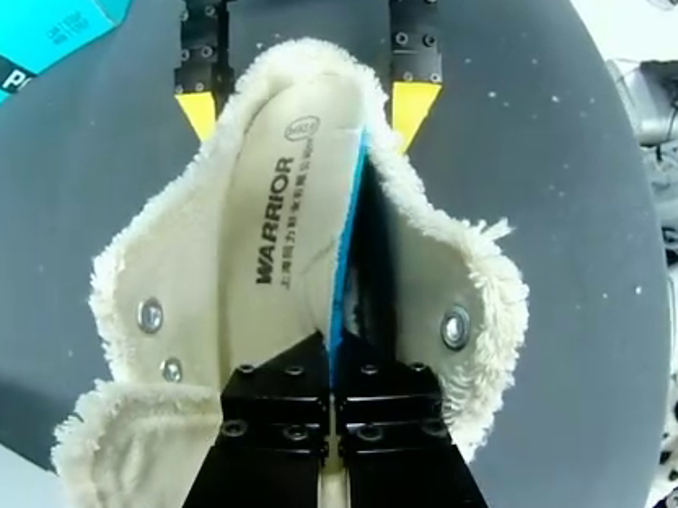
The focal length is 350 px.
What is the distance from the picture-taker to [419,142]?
0.17m

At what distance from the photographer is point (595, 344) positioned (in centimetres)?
15.2

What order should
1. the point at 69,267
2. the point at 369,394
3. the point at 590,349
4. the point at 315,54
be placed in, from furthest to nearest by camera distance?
the point at 69,267 > the point at 590,349 > the point at 315,54 > the point at 369,394

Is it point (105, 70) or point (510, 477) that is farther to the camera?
point (105, 70)

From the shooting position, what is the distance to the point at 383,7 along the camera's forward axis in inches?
7.06

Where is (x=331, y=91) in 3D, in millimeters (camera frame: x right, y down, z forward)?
(-3, -68, 133)

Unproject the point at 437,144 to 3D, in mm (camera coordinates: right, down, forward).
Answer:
(52, -56, 168)

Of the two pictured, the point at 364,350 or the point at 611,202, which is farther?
the point at 611,202

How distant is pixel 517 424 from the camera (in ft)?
0.50

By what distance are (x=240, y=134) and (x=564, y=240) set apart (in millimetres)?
172

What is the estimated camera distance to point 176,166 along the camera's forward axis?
0.18 meters

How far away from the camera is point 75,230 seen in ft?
0.60

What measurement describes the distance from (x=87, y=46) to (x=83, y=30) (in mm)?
16

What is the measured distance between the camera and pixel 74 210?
18.4cm

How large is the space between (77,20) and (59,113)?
8.3 centimetres

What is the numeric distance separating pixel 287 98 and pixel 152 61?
13.9cm

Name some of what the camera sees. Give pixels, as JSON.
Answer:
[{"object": "insole", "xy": [281, 222]}]

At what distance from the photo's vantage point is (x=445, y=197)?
0.17 metres
